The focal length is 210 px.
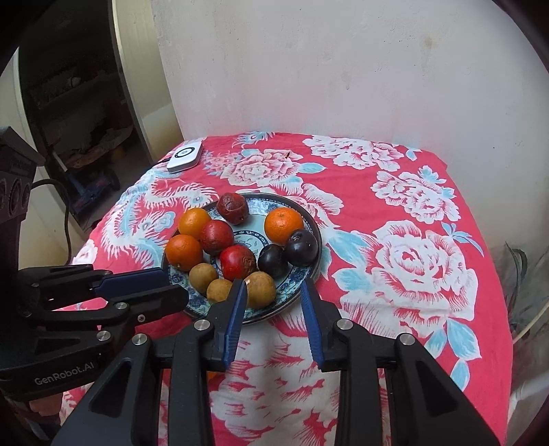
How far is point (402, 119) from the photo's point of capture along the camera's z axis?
0.291m

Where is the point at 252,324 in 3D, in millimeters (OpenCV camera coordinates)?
(-17, 70, 147)

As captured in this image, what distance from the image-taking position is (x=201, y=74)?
32.0 centimetres

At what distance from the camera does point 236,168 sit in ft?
1.020

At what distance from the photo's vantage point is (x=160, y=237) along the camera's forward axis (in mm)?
225

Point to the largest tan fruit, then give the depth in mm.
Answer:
(261, 289), 140 mm

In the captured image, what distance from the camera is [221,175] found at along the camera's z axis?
1.002 feet

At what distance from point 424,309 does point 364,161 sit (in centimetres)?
24.1

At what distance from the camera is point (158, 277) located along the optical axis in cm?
13.9

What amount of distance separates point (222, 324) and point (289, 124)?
381 mm

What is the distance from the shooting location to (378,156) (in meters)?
0.303

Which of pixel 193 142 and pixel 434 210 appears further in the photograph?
pixel 193 142

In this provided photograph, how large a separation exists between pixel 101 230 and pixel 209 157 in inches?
9.16

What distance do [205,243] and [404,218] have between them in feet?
0.683

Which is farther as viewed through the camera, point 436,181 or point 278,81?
point 278,81

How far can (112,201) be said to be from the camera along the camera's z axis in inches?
52.79

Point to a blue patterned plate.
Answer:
[295, 295]

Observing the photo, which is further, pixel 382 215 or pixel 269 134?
pixel 269 134

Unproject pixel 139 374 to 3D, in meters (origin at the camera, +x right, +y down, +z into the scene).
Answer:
(-0.045, 0.047, 0.046)
